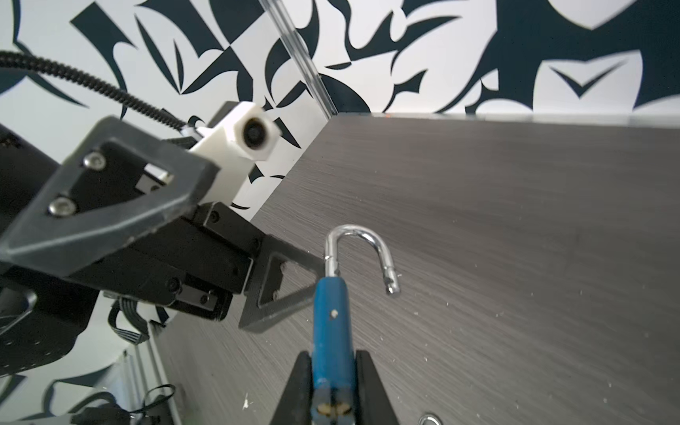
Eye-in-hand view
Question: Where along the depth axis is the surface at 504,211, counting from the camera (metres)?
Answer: 0.39 metres

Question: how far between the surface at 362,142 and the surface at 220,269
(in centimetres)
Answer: 53 centimetres

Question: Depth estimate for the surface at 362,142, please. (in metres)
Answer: 0.65 metres

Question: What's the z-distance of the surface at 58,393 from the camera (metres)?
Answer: 0.55 metres

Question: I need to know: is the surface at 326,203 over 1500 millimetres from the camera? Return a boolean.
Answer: false

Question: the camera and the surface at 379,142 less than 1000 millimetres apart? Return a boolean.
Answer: true

